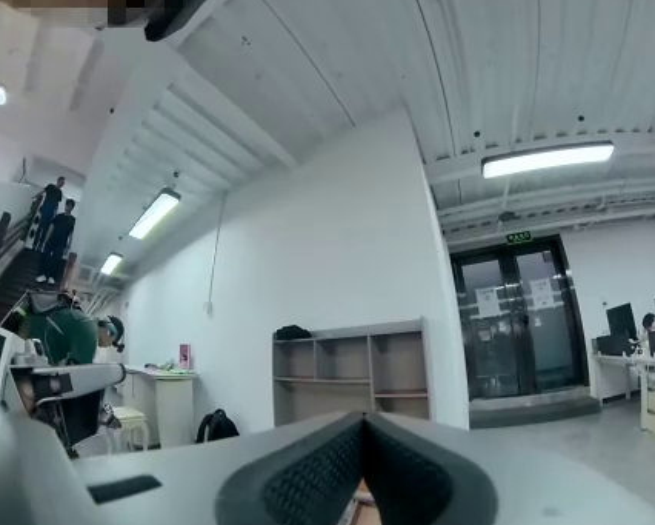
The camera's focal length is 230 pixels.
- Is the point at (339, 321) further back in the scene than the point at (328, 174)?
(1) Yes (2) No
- 2
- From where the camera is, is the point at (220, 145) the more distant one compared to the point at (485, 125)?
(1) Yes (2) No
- 1
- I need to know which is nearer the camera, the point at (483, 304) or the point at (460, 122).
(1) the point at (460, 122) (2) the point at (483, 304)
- 1
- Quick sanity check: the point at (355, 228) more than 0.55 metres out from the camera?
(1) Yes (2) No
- 1
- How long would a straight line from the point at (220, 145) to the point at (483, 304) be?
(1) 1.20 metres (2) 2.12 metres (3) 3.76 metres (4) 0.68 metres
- 3
